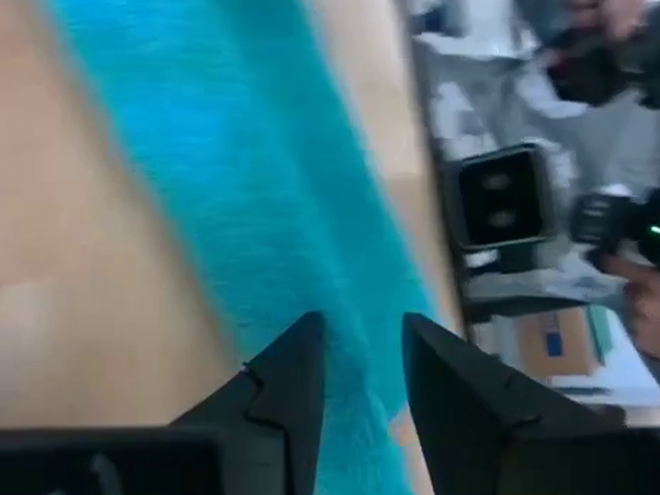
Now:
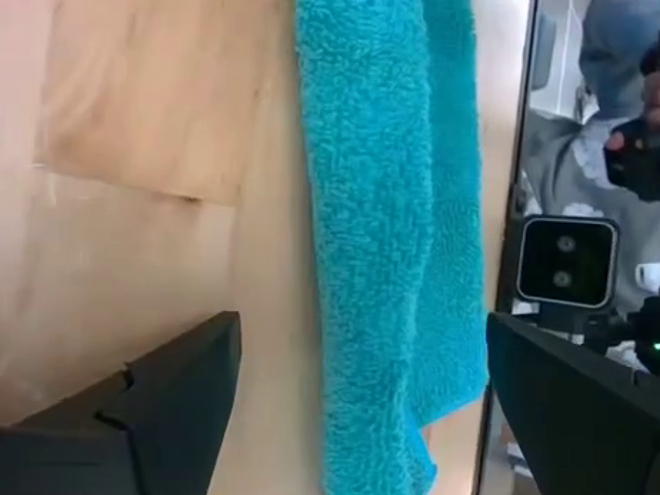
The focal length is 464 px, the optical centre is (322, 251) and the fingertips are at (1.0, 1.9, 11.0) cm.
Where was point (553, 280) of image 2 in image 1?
[489, 223]
